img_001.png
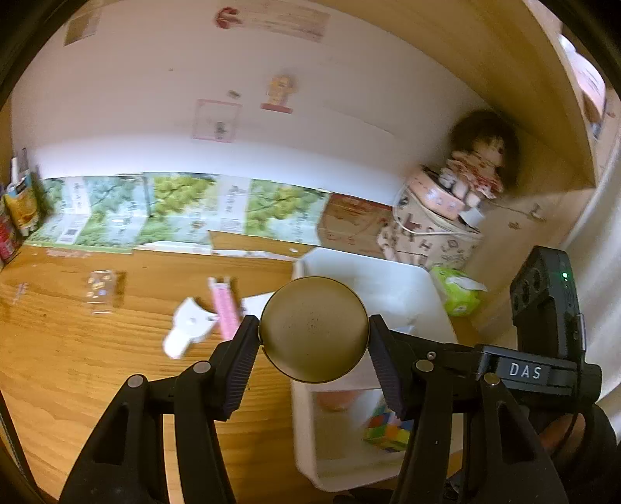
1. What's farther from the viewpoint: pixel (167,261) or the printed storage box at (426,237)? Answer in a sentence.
My answer is the printed storage box at (426,237).
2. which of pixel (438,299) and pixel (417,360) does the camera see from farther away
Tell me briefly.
Pixel (438,299), I'd say.
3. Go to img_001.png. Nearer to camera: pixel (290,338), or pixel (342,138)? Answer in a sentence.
Pixel (290,338) is nearer the lens.
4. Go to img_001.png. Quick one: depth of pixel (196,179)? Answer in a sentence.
The camera is 0.380 metres from pixel (196,179).
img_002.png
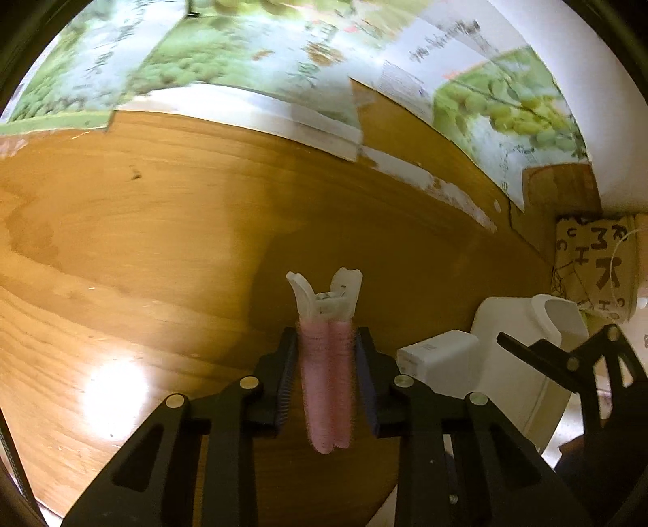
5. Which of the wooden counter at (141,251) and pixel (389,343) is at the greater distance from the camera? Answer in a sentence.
That's pixel (389,343).
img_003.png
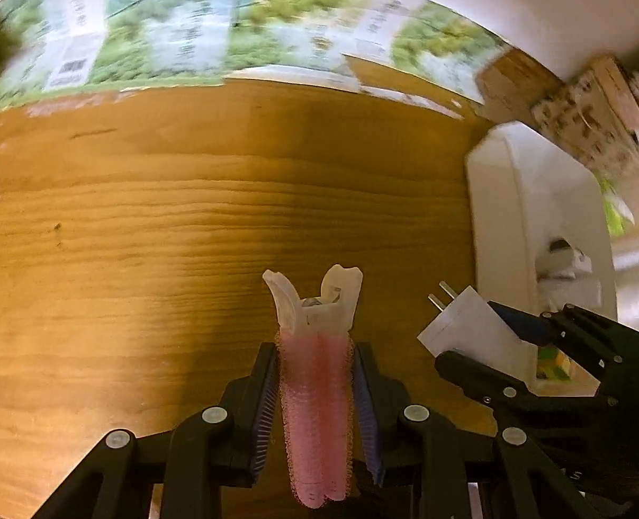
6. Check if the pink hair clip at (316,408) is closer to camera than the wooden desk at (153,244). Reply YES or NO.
YES
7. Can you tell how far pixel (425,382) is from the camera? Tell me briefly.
Depth: 0.288 metres.
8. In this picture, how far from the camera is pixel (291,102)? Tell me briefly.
About 0.305 metres from the camera.
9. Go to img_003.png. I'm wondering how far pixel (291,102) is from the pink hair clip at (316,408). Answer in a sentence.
My estimate is 0.291 metres.
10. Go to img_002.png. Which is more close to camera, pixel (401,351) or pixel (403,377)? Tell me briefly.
Should be pixel (403,377).
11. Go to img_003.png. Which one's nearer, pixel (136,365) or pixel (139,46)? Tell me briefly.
Closer: pixel (136,365)
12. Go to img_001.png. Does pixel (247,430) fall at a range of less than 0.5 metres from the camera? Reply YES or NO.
YES
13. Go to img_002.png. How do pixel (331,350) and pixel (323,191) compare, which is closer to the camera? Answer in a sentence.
Pixel (331,350) is the nearer one.
